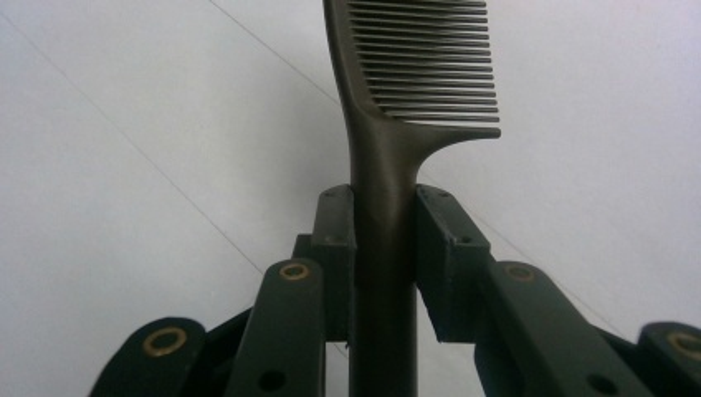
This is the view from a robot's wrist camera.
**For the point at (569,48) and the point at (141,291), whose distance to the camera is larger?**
The point at (569,48)

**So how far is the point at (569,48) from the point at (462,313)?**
Roughly 0.231 m

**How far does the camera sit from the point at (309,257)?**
Roughly 0.074 m

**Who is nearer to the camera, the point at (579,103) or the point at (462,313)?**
The point at (462,313)

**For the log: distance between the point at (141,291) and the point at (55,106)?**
Roughly 0.112 m

